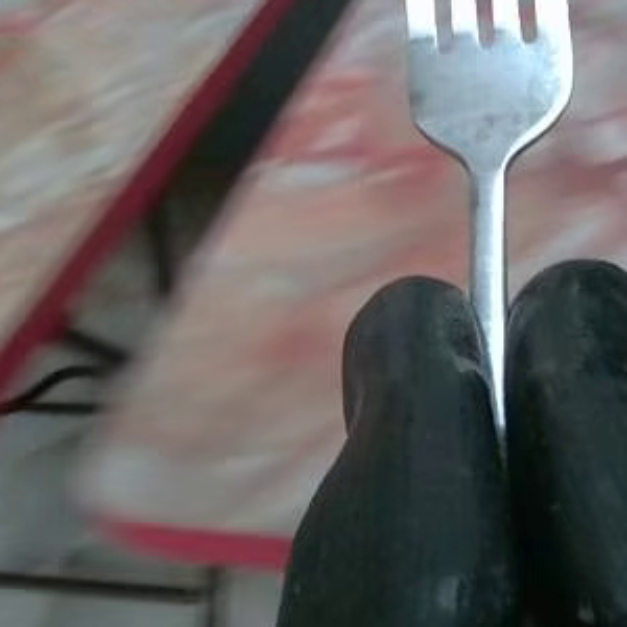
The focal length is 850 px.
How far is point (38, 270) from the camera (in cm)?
30.9
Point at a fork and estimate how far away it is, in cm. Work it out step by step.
Location: (483, 99)
Opposite edges: (413, 116), (563, 108)
Size in pixels = sqrt((563 - 413)^2 + (116 - 108)^2) = 150 px
True size ≈ 2.1 cm
Depth = focal length * true size / size in pixels = 850 * 2.1 / 150 = 11.9 cm
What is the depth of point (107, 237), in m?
0.325
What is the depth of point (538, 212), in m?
0.271
